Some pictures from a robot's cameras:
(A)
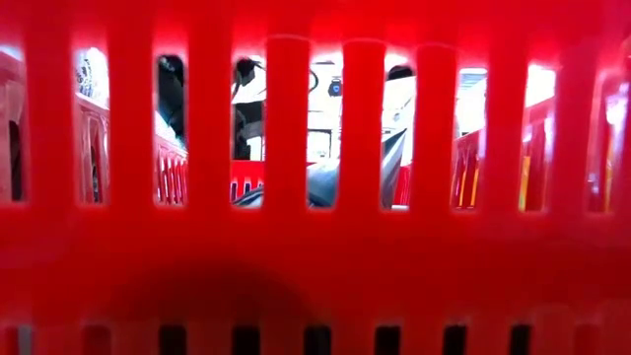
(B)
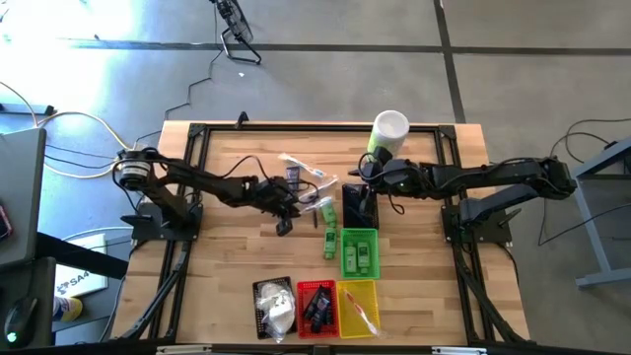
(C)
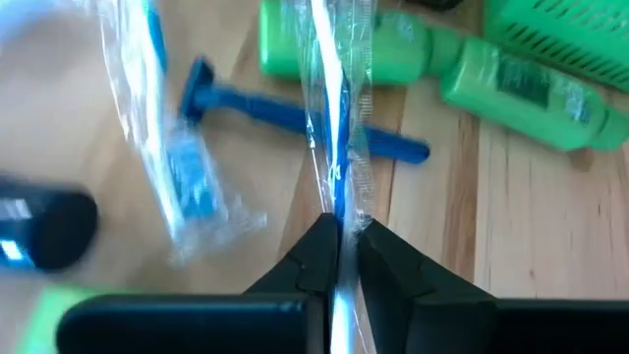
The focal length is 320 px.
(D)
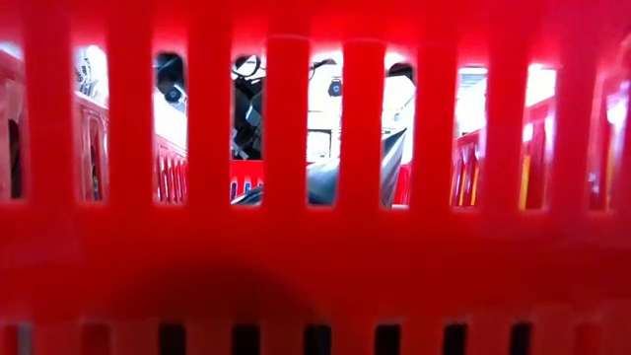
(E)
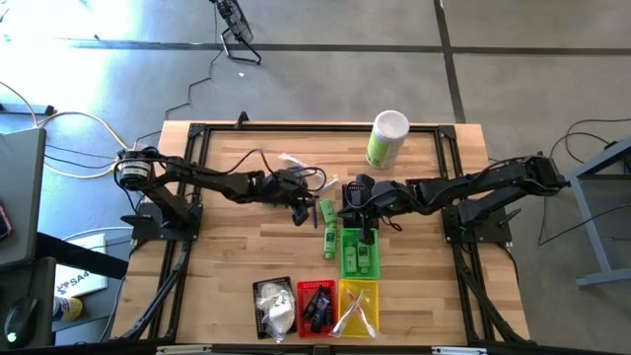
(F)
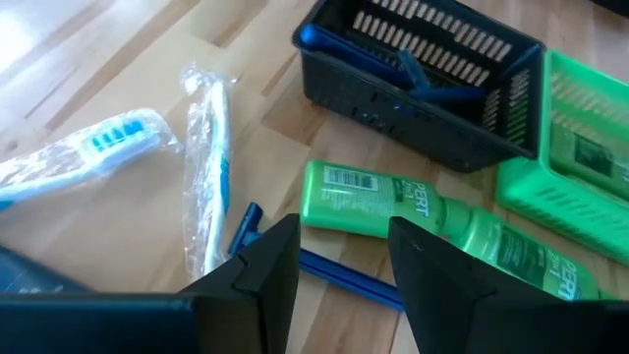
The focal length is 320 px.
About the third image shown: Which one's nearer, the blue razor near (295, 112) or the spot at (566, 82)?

blue razor near (295, 112)

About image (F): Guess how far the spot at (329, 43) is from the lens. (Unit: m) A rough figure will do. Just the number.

0.18

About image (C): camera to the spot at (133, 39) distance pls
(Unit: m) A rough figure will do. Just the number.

0.13

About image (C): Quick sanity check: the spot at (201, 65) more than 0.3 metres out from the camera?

No.

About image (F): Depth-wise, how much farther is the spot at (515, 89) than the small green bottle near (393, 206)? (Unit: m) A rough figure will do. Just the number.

0.05

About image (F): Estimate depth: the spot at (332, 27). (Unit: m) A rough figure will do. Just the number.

0.23

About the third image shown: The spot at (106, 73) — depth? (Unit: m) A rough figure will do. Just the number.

0.14

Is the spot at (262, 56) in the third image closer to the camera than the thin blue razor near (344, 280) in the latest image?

Yes.

